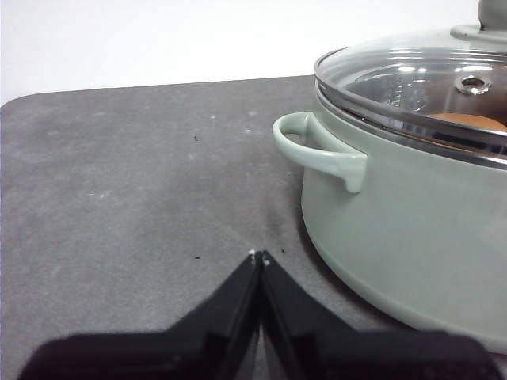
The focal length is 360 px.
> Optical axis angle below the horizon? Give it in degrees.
roughly 33°
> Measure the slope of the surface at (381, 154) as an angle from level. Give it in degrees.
roughly 90°
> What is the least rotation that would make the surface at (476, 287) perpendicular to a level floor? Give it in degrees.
roughly 3°
